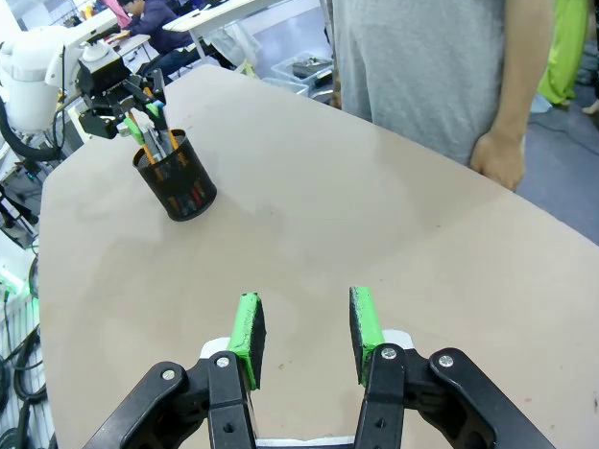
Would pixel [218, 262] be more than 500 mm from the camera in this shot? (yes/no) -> no
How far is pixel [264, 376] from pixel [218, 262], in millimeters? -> 154 mm
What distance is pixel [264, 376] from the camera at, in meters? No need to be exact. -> 0.29 m
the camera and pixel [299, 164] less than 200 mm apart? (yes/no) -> no
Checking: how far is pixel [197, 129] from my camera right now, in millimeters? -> 641 mm
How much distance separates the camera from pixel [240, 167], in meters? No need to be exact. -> 0.51 m
